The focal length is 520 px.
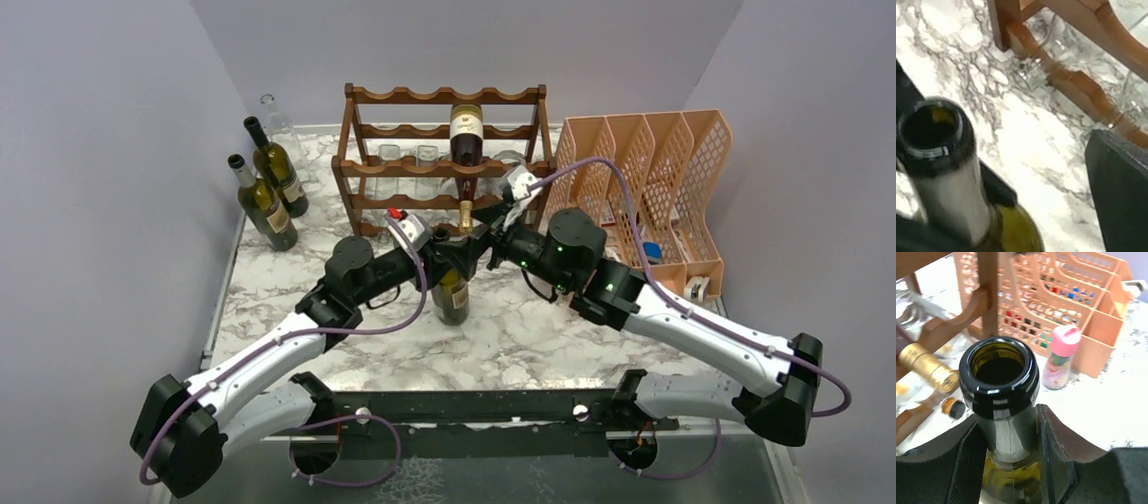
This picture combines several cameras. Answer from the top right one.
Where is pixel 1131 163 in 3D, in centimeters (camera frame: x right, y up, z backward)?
(2.4, -0.8, -12.0)

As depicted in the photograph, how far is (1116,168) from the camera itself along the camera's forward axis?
13.1 cm

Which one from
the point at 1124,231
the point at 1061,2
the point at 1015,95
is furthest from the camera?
the point at 1015,95

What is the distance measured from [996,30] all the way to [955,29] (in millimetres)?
69

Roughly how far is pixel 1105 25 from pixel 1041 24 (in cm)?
19.1

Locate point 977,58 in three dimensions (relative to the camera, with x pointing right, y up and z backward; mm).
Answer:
(-49, 73, -558)

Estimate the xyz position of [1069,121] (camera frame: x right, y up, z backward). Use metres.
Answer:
(0.043, 0.005, -0.512)

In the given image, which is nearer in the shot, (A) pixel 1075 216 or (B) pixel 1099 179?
(B) pixel 1099 179

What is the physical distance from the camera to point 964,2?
601mm

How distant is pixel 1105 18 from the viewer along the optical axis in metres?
0.386

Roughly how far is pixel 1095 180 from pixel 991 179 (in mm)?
87

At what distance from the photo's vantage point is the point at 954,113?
18.7 cm

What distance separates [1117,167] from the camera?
130 mm

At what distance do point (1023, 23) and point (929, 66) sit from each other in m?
0.112

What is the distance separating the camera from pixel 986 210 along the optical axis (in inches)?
8.61

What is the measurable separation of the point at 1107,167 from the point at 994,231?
0.343ft

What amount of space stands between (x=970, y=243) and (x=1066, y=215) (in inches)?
10.15

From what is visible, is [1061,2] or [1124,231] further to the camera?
[1061,2]

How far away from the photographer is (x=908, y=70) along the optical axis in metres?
0.555

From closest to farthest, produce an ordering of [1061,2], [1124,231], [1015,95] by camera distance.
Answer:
[1124,231] < [1061,2] < [1015,95]

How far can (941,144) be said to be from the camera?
0.183 m

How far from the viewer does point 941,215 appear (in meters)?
0.200
